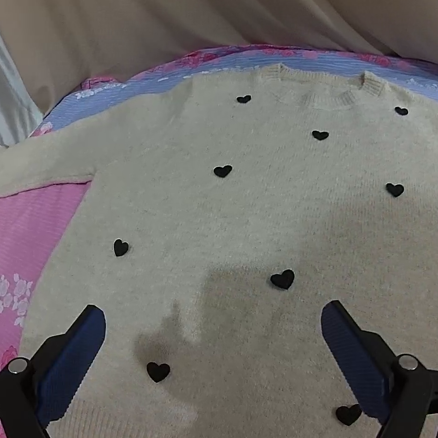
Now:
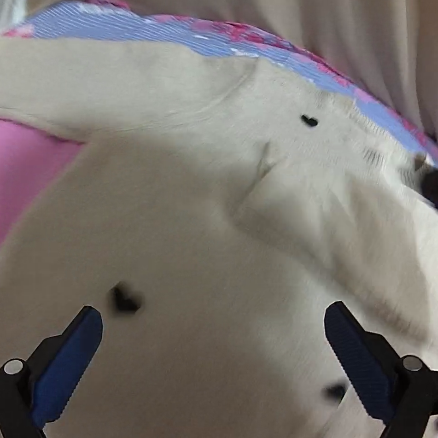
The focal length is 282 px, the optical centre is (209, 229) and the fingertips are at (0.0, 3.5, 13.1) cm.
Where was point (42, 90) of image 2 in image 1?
[65, 161]
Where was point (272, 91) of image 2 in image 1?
[210, 93]
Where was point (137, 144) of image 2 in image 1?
[123, 169]
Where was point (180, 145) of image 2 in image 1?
[151, 158]
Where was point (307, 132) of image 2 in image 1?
[242, 108]
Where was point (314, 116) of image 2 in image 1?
[248, 94]
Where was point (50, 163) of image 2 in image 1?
[77, 199]
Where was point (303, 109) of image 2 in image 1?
[238, 93]
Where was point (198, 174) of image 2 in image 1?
[166, 173]
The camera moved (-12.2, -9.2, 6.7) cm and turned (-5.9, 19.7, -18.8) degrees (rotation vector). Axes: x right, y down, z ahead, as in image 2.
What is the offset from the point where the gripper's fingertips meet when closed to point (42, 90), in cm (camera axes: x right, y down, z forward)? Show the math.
Same point in image 1: (65, 161)
Lens distortion: too large to triangulate
Estimated depth ≈ 21.6 cm
Right of the camera ≈ -16.3 cm
Down from the camera ≈ -13.6 cm
From the fingertips = (right, down, depth) - fingertips = (-16.3, -13.6, 21.6) - (0.0, 3.5, 13.1) = (-16.3, -17.1, 8.5) cm
Would the fingertips close on that exact spot? no
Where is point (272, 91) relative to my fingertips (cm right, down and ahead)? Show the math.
Same point in image 1: (210, 93)
Lens distortion: large, but it mostly cancels out here
Corrected for the turn = (210, 93) rotated by (5.9, -19.7, 18.8) degrees = (163, 42)
Disparity in x = 163 - 272 = -109 px
Pixels from centre = 163 - 209 = -46 px
Depth = (focal length · move right - pixels from centre · move ahead) / disparity = (282 · (-12.2) - (-46) · 6.7) / (-109) = (-3440.4 - (-308.2)) / (-109) = -3132.2 / (-109) = 28.7 cm
Right of the camera ≈ 7.2 cm
Down from the camera ≈ -15.7 cm
From the fingertips = (right, down, depth) - fingertips = (7.2, -15.7, 28.7) - (0.0, 3.5, 13.1) = (7.2, -19.2, 15.6) cm
Would the fingertips close on that exact spot? no
